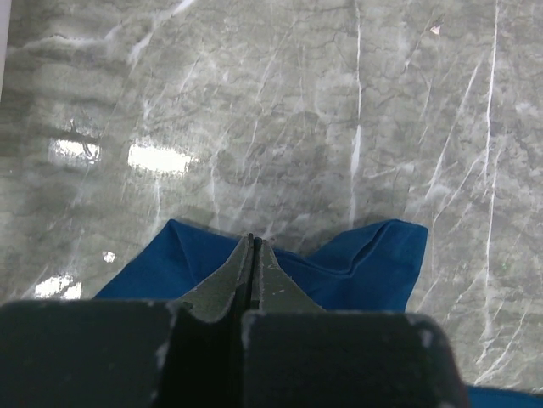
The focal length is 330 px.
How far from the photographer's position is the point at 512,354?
0.829ft

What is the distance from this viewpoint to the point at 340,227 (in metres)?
0.218

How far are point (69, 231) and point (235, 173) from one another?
0.102 metres

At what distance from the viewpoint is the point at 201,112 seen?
19.6 centimetres

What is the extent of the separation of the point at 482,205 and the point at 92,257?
0.856 ft

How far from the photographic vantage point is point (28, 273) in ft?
0.617

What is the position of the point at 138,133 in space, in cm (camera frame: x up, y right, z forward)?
(4.2, -7.6, 19.1)

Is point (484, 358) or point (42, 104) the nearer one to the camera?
point (42, 104)

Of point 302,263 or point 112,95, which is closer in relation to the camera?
point 112,95

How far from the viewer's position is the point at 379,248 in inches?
8.68

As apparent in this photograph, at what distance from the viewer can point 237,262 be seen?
0.365ft

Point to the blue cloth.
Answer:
(356, 264)

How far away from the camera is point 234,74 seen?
7.76 inches

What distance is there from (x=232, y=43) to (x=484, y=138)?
0.183m

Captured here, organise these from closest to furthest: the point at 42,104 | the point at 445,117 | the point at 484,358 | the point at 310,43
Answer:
the point at 42,104, the point at 310,43, the point at 445,117, the point at 484,358

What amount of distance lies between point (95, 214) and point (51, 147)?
44mm

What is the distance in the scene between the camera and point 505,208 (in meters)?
0.239

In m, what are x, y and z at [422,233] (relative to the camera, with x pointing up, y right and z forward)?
(-0.019, 0.104, 0.227)
